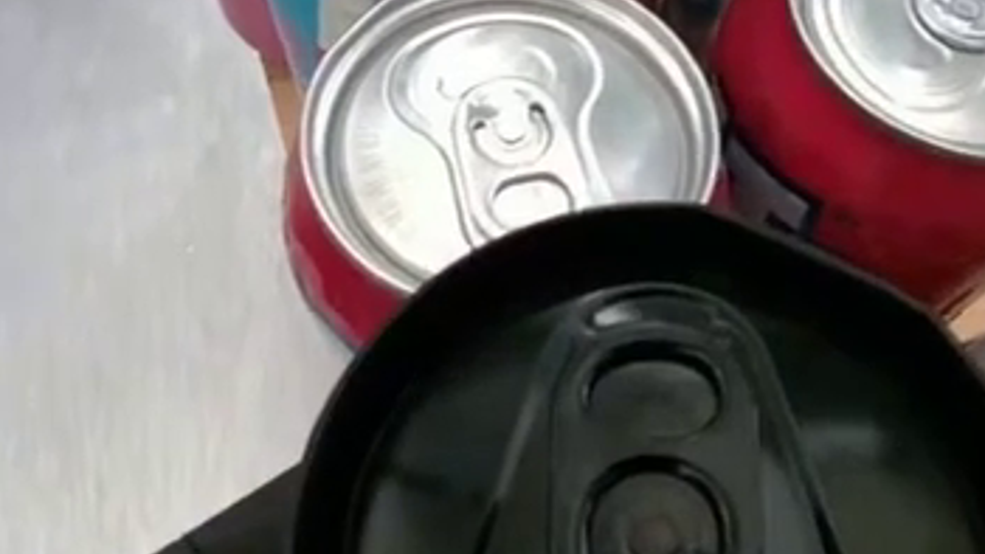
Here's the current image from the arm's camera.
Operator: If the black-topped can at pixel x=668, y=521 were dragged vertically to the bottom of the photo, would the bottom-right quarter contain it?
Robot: yes
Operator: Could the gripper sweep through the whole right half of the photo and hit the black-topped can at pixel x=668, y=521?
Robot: yes
